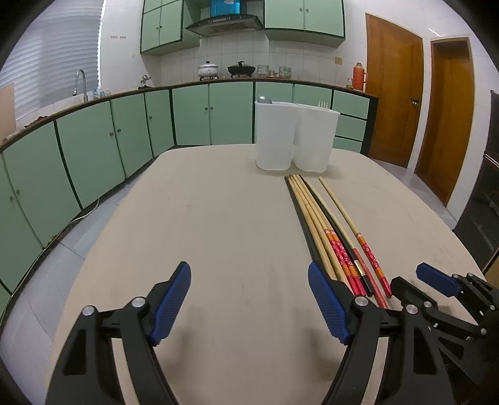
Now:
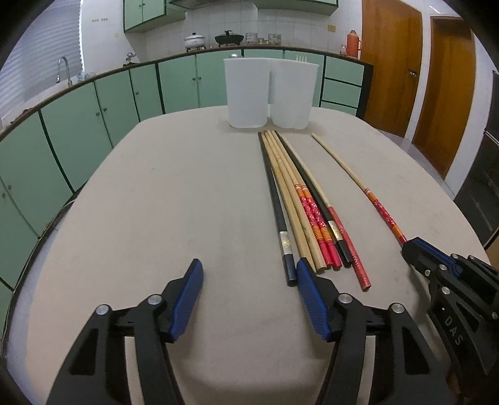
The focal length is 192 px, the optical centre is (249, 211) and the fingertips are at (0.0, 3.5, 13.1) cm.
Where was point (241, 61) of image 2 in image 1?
[272, 108]
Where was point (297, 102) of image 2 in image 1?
[319, 147]
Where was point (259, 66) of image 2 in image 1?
[288, 114]
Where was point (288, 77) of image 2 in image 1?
[313, 124]
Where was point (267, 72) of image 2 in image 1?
[294, 119]
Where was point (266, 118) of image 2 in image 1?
[290, 161]
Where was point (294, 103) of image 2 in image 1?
[316, 148]
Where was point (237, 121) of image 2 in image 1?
[265, 164]
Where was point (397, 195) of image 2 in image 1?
[407, 235]
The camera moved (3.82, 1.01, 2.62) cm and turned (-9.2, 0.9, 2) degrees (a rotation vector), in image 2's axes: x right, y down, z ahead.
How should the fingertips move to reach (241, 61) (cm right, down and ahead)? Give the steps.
Match in image 1: (272, 108)
Lens distortion: too large to triangulate
Estimated depth ≈ 21.3 cm
Right of the camera ≈ -1.1 cm
Down from the camera ≈ -21.6 cm
From the fingertips = (right, down, depth) − fingertips = (-1.1, -21.6, 21.3) − (0.0, 3.5, 13.1) = (-1.1, -25.1, 8.2) cm
If I closed now, would that point be between the fingertips? no
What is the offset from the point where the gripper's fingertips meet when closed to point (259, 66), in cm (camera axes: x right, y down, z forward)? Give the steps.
Match in image 1: (288, 114)
Lens distortion: too large to triangulate
Estimated depth ≈ 22.0 cm
Right of the camera ≈ 1.4 cm
Down from the camera ≈ -21.3 cm
From the fingertips = (right, down, depth) − fingertips = (1.4, -21.3, 22.0) − (0.0, 3.5, 13.1) = (1.4, -24.8, 8.9) cm
If I closed now, would that point be between the fingertips? no
